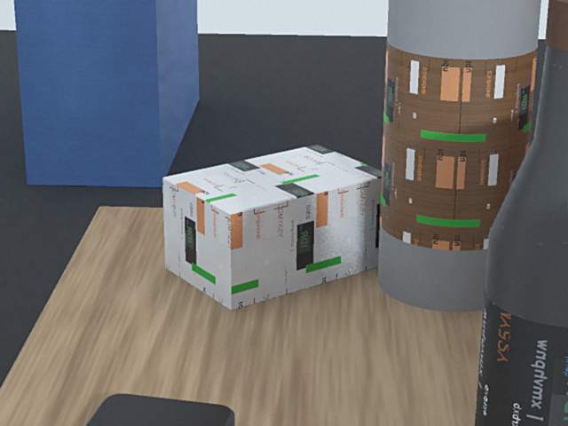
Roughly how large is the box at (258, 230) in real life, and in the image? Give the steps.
True span ≈ 14.1 cm
Endpoints: (165, 250), (379, 205)
Span in pixels = √((379 - 165)² + (250 - 205)²) = 219 px
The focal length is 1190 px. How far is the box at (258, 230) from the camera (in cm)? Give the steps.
Depth = focal length × true span / span in pixels = 1190 × 14.1 / 219 = 76.6 cm
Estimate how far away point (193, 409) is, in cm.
59.0
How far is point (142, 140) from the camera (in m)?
3.113
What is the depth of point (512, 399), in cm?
45.8
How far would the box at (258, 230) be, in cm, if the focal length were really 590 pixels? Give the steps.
Depth = focal length × true span / span in pixels = 590 × 14.1 / 219 = 38.0 cm
